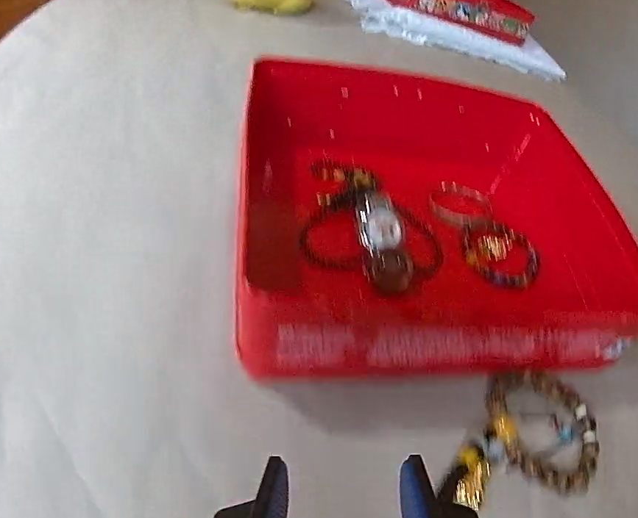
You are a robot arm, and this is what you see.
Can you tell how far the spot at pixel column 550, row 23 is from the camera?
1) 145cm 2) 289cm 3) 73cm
1
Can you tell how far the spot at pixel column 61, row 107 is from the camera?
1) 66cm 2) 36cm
2
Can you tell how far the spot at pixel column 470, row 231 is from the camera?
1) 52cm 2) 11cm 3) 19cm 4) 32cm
4
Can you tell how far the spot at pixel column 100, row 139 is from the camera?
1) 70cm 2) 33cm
2
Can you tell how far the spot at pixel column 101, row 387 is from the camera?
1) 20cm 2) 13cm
1
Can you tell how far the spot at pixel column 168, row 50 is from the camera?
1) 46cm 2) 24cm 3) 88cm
1
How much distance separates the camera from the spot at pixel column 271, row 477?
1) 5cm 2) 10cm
2
